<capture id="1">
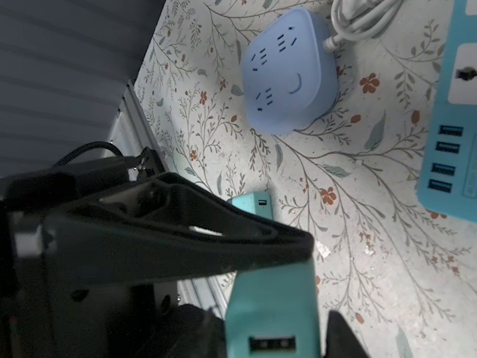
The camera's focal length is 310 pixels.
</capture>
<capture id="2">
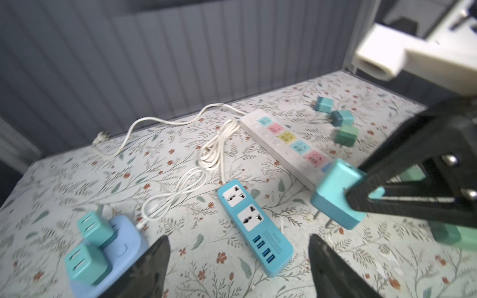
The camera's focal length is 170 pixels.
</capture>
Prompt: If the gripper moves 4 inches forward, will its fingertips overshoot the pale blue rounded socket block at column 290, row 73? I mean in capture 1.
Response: No

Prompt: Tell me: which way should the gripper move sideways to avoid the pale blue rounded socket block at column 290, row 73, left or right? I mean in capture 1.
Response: Left

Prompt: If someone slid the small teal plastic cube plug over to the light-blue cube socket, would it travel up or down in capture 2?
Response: Up

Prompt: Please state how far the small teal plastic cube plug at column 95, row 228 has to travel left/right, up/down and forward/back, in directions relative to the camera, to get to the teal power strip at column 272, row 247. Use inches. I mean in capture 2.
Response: 10.4 inches to the right, 1.1 inches down, 0.0 inches forward

